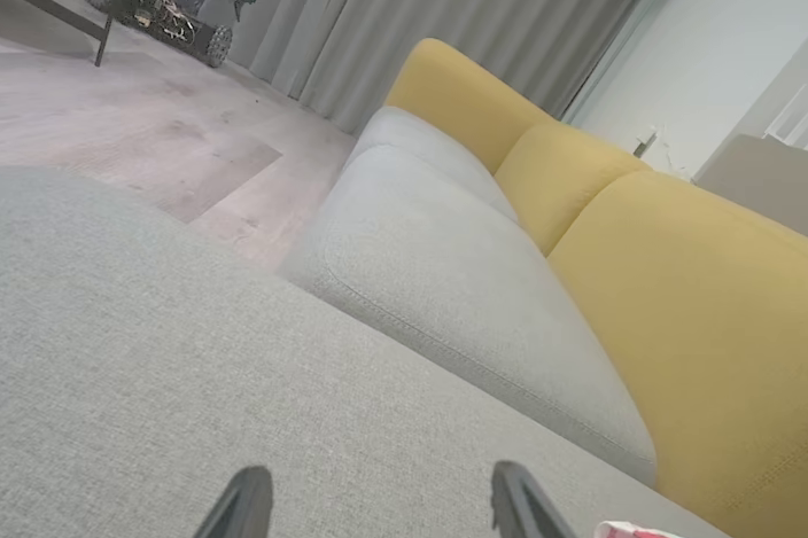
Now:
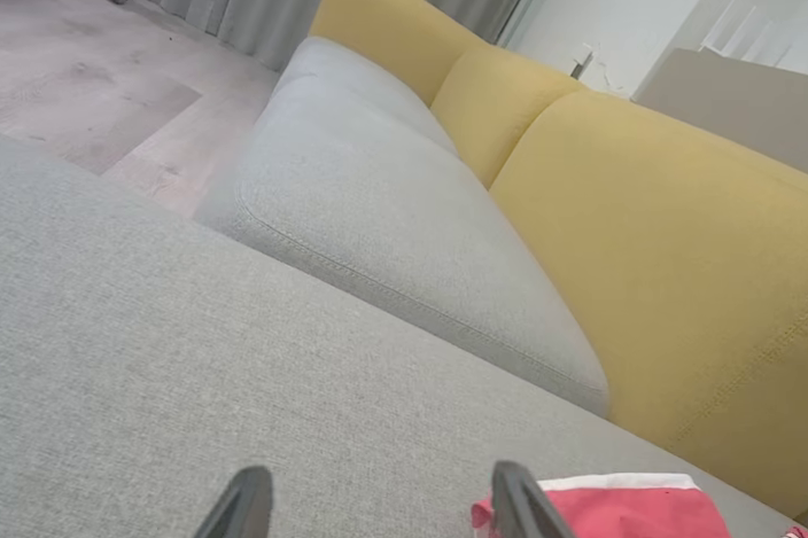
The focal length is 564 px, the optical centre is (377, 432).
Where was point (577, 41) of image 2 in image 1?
[642, 122]
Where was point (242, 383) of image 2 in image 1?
[335, 431]
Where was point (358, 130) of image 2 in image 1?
[429, 199]
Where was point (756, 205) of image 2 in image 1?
out of view
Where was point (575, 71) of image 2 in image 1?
[638, 150]
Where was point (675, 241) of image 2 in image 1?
[729, 322]
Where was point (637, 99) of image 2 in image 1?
[698, 181]
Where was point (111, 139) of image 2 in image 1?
[200, 191]
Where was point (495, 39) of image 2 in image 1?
[560, 115]
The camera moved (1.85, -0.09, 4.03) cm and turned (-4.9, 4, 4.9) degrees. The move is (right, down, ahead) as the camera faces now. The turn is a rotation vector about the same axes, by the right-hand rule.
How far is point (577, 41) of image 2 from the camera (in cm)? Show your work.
Same point in image 1: (642, 122)
Lens distortion: too large to triangulate
Depth by eye ≈ 216.5 cm
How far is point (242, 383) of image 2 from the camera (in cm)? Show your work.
Same point in image 1: (335, 431)
Lens distortion: small
With the camera's turn undone = (335, 431) rotated by (4.9, -4, -4.9) degrees = (293, 388)
Shift in x = 293 - 242 = 51 px
Pixels from centre = 293 - 377 = -84 px
Depth = (focal length · move right - pixels from centre · move ahead) / shift = (564 · 1.85 - (-84) · 4.03) / 51 = (1043.4 - (-338.52)) / 51 = 1381.92 / 51 = 27.1 cm
